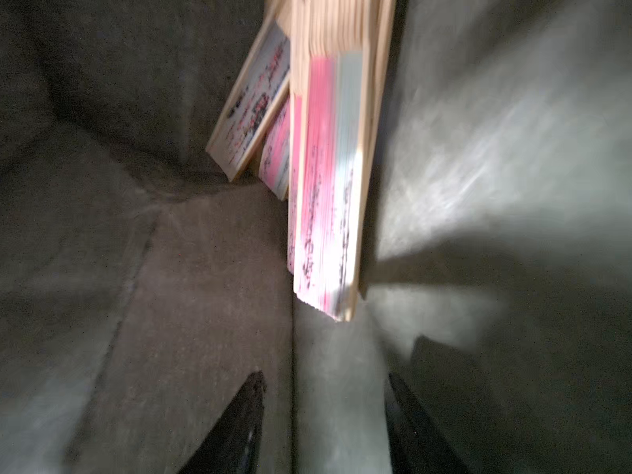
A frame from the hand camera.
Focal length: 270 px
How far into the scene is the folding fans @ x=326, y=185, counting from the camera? 0.127 m
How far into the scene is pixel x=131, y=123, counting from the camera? 0.195 m
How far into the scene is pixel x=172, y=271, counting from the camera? 0.131 m
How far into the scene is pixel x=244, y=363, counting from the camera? 0.138 m
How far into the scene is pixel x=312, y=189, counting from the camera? 0.134 m
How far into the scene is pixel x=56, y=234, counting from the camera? 0.127 m
